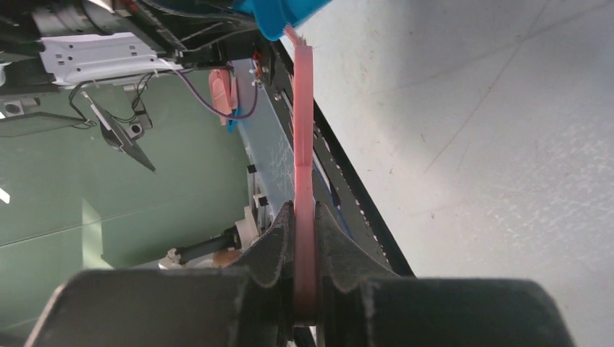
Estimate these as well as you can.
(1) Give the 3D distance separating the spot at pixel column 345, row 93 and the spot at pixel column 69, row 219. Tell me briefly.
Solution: Around 68.8 inches, point to point.
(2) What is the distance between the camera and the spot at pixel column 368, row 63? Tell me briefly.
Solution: Roughly 11.0 inches.
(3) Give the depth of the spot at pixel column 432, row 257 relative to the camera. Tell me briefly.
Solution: Maybe 10.3 inches.
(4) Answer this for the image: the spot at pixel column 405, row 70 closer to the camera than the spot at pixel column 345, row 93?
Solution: Yes
